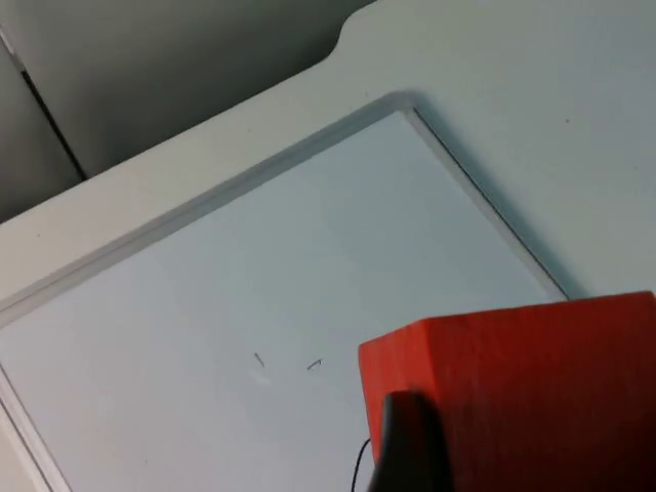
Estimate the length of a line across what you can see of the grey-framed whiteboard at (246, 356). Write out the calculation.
Actual span ≈ 38.2 cm
Endpoints: (33, 471), (502, 219)
Span in pixels = √((502 - 33)² + (471 - 219)²) = 532 px
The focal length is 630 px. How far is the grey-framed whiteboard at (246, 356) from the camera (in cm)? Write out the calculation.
Depth = focal length · actual span / span in pixels = 630 · 38.2 / 532 = 45.2 cm
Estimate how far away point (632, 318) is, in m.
0.118
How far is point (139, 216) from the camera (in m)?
0.478
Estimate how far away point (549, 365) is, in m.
0.116
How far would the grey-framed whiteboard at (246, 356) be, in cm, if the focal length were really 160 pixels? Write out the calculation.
Depth = focal length · actual span / span in pixels = 160 · 38.2 / 532 = 11.5 cm
